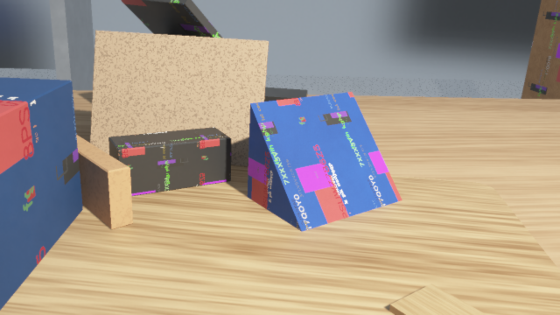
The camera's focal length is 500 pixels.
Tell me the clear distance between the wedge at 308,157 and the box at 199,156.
1.2 in
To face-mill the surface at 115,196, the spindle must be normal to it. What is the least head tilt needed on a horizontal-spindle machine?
0°
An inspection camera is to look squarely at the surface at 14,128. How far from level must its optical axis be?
0°
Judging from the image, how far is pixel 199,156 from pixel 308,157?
3.1 in
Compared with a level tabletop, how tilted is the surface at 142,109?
75°
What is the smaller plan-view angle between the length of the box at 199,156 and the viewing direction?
60°
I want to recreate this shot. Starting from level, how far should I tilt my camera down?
19°
